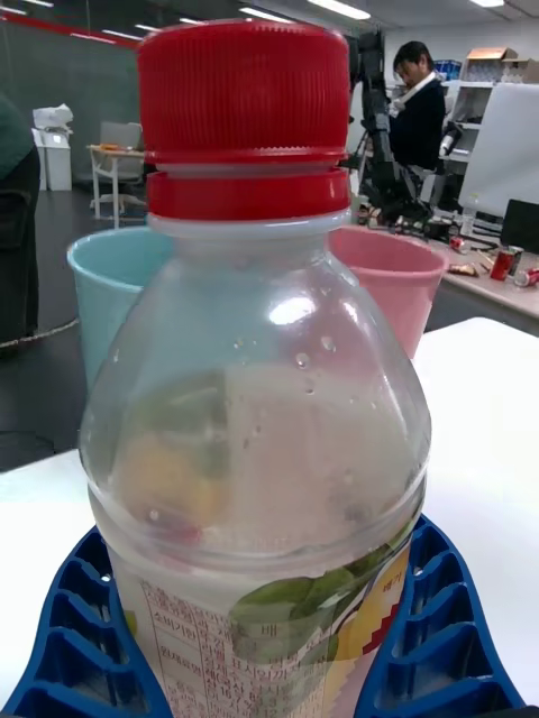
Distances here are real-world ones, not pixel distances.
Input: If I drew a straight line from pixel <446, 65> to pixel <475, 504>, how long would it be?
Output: I get 7993 mm.
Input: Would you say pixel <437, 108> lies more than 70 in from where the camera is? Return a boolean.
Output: True
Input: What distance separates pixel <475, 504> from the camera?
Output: Depth: 437 mm.
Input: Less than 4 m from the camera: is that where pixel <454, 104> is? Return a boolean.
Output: False
